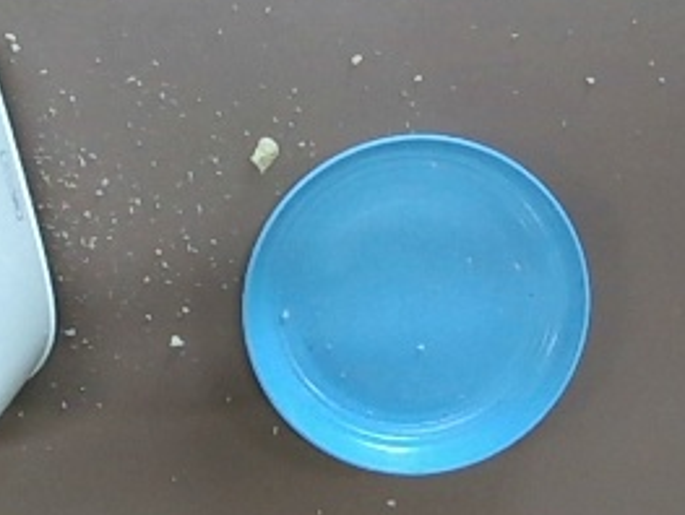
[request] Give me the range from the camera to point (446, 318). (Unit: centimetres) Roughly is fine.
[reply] 60 centimetres
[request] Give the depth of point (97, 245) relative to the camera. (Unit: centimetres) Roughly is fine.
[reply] 58 centimetres
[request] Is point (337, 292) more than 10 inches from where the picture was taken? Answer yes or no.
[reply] yes
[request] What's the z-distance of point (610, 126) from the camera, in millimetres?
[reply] 594 millimetres
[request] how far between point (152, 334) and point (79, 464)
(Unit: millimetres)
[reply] 91 millimetres
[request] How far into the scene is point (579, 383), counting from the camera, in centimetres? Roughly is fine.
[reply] 62 centimetres
